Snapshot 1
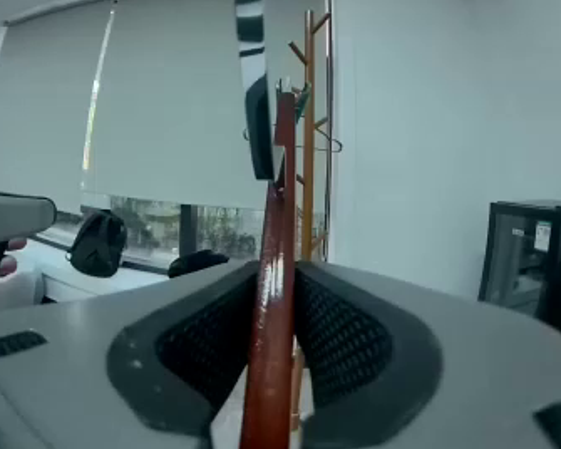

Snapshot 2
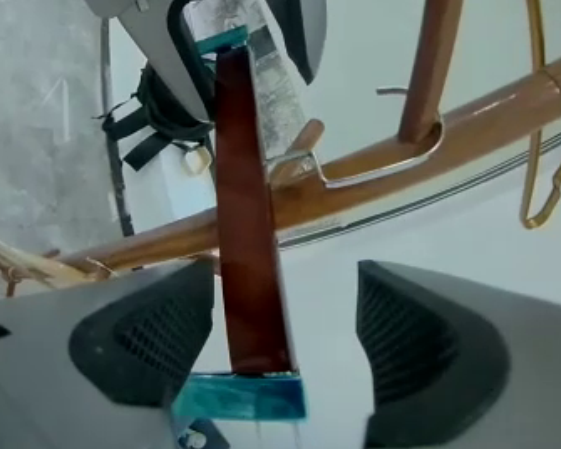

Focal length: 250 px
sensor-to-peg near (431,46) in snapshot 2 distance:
0.08 m
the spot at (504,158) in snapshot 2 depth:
0.68 m
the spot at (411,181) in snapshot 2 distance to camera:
0.13 m
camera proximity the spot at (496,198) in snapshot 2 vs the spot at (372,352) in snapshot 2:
the spot at (372,352) in snapshot 2
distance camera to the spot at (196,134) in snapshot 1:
1.50 m
